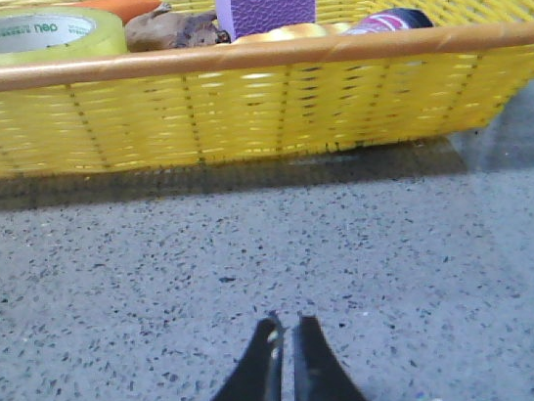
Identify which of the tape at column 42, row 33 and the bread-like roll at column 292, row 30 is closer to the gripper's fingertips. Format: JSON
Answer: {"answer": "bread-like roll"}
Which direction, right or left, gets the tape at column 42, row 33 over to the yellow basket at column 312, row 95? Format: JSON
Answer: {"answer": "right"}
If the bread-like roll at column 292, row 30 were slid to the yellow basket at column 312, row 95, which way would it move in the image, down or up? Format: JSON
Answer: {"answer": "down"}
